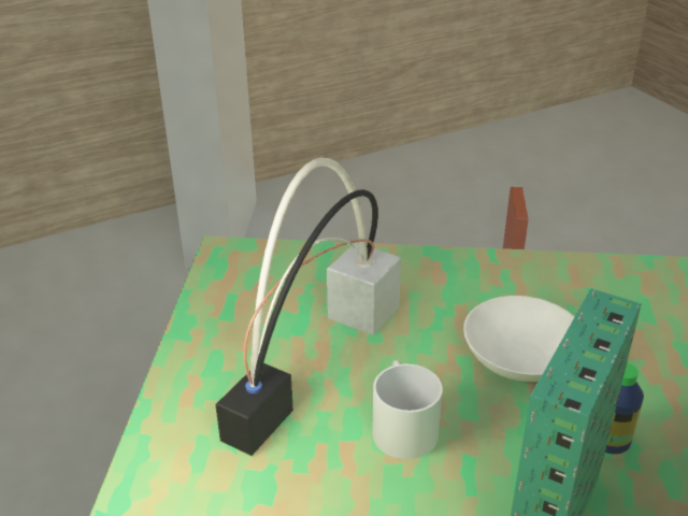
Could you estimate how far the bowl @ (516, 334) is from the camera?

Around 130.9 cm.

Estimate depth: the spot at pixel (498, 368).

Around 118.1 cm.

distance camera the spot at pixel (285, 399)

Around 115.2 cm.

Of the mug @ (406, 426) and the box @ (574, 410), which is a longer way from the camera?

The mug.

